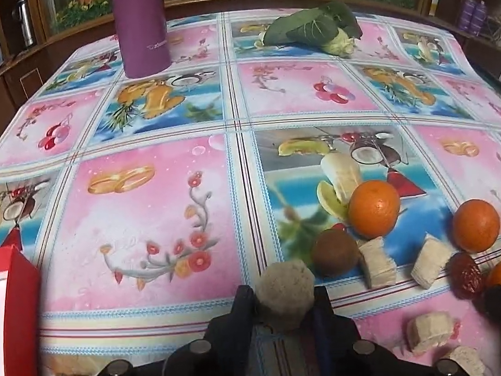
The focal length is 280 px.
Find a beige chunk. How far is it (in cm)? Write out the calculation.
Location: (283, 300)
Edges: (255, 295), (314, 295)
Size in pixels = 314 - 255 = 59 px
True size ≈ 2.4 cm
Distance = focal length * true size / size in pixels = 280 * 2.4 / 59 = 11.4 cm
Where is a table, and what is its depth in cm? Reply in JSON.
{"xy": [148, 205], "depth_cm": 16.1}
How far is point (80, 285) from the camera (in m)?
0.124
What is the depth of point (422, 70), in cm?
34.4
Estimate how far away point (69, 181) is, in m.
0.170
